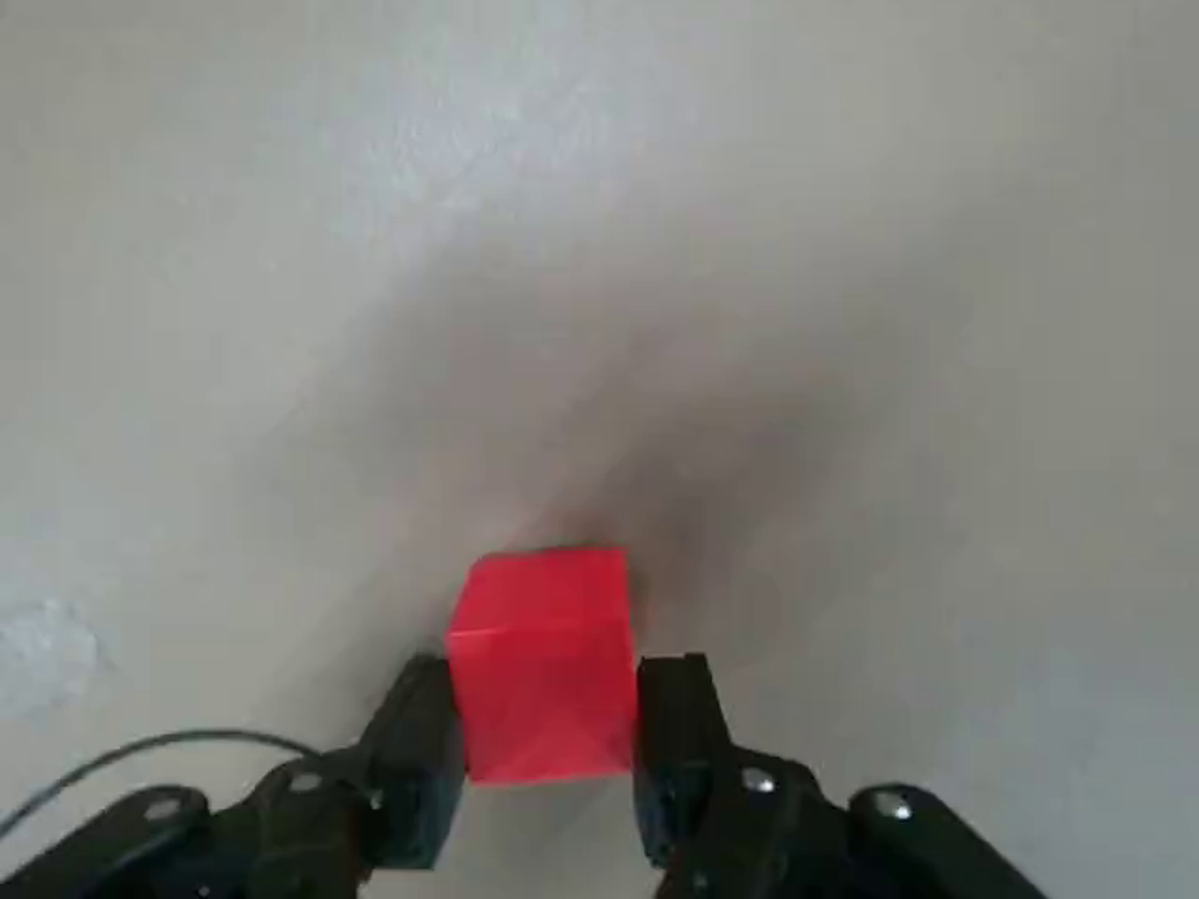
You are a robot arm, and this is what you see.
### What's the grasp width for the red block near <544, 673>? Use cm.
3.3

